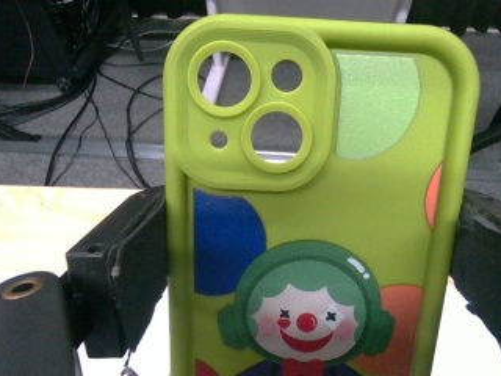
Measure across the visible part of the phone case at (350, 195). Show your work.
Real size: about 7.0 cm
Edge pixels: (168, 195), (461, 195)
Size in pixels = 461 - 168 = 293 px
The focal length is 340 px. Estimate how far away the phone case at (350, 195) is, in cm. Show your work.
Distance from the camera = focal length * real size / size in pixels = 340 * 7.0 / 293 = 8.1 cm
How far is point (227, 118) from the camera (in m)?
0.079
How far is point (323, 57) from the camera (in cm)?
7.4
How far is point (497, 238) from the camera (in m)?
0.072
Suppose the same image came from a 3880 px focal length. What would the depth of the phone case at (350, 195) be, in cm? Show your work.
Distance from the camera = focal length * real size / size in pixels = 3880 * 7.0 / 293 = 92.7 cm
